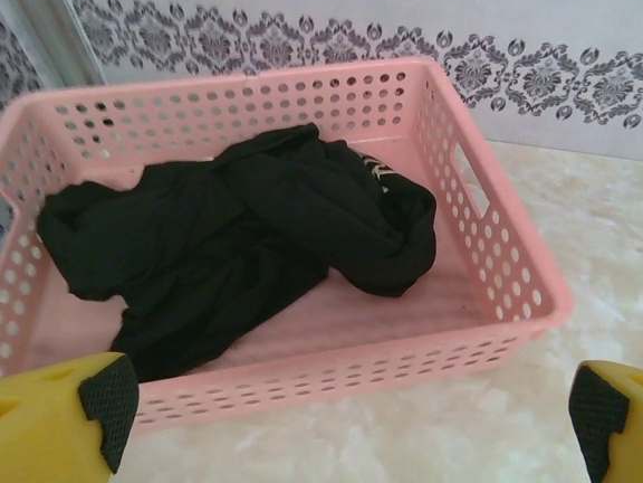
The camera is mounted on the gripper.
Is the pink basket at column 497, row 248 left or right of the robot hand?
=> Going by the photo, right.
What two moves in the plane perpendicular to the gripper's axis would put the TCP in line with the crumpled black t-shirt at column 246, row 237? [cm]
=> The gripper should go 8.0 centimetres left and 8.5 centimetres down.
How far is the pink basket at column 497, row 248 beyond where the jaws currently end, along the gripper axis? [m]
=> 0.180 metres forward.
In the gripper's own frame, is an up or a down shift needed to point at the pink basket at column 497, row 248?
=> In the end effector's frame, pointing straight at the pink basket at column 497, row 248 requires the gripper to move down.
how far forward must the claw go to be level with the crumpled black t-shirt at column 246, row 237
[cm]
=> About 22.0 centimetres.
